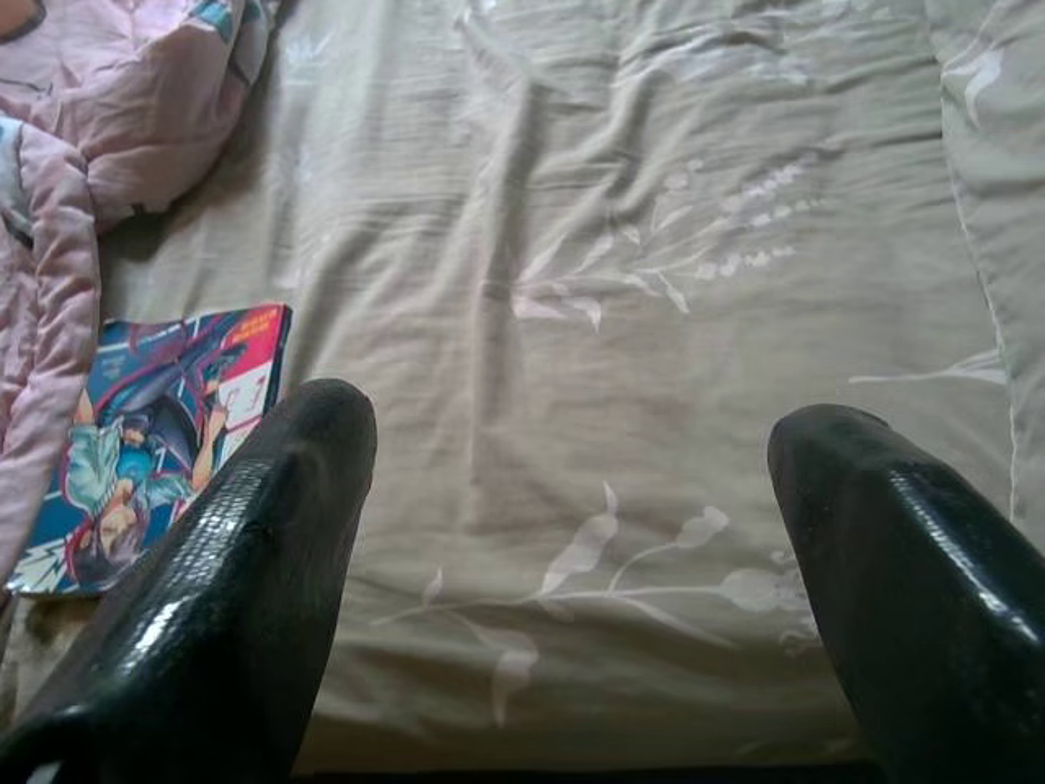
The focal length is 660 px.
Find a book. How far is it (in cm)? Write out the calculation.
Location: (155, 417)
Endpoints: (102, 592), (208, 314)
Apparent size = √((208 − 102)² + (592 − 314)²) = 298 px
Actual size ≈ 21.0 cm
Distance from the camera = focal length × actual size ÷ apparent size = 660 × 21.0 ÷ 298 = 46.5 cm
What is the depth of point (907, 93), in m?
0.48
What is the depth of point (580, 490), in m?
0.38
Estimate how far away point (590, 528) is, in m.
0.37
